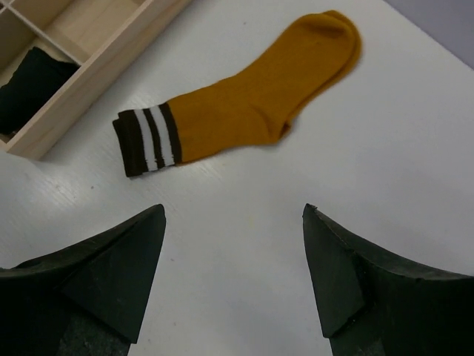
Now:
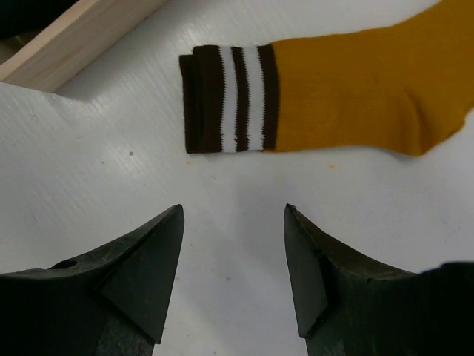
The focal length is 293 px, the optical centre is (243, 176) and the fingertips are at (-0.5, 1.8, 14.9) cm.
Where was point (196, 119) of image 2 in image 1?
[128, 155]
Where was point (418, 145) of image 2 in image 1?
[268, 137]
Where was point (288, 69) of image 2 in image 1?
[178, 113]
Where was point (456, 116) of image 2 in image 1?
[287, 114]
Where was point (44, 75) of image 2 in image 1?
[32, 146]
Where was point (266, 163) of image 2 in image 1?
[180, 172]
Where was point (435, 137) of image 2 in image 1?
[278, 129]
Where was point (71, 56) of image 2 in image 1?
[47, 134]
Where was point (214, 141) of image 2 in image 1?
[141, 164]
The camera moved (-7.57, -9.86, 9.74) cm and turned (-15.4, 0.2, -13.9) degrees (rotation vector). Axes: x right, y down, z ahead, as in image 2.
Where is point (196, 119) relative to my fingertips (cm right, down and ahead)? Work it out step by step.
Same point in image 1: (128, 155)
Lens distortion: small
Without the rotation = (128, 155) rotated by (15.4, -0.2, 13.9) degrees = (138, 43)
Disparity in y = 43 - 119 = -76 px
Pixels from centre = 43 - 176 = -133 px
Depth = (focal length * move down - pixels from centre * move ahead) / disparity = (293 * (-9.86) - (-133) * 9.74) / (-76) = (-2888.98 - (-1295.42)) / (-76) = -1593.56 / (-76) = 21.0 cm
Right of the camera = (x - centre x) * depth / focal length = (196 - 243) * 21.0 / 293 = -3.4 cm
Down from the camera = (y - centre y) * depth / focal length = (119 - 176) * 21.0 / 293 = -4.1 cm
Offset = (right, down, depth) - fingertips = (-3.4, -4.1, 21.0) - (-0.5, 1.8, 14.9) = (-2.9, -5.9, 6.1) cm
Between the fingers? no
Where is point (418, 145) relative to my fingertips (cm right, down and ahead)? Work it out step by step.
Same point in image 1: (268, 137)
Lens distortion: small
Without the rotation = (268, 137) rotated by (15.4, -0.2, 13.9) degrees = (288, 60)
Disparity in x = 288 - 418 = -130 px
Pixels from centre = 288 - 243 = 45 px
Depth = (focal length * move right - pixels from centre * move ahead) / disparity = (293 * (-7.57) - 45 * 9.74) / (-130) = (-2218.01 - 438.3) / (-130) = -2656.31 / (-130) = 20.4 cm
Right of the camera: about 12.3 cm
Down from the camera: about -2.2 cm
Offset = (right, down, depth) - fingertips = (12.3, -2.2, 20.4) - (-0.5, 1.8, 14.9) = (12.8, -4.0, 5.5) cm
Between the fingers? no
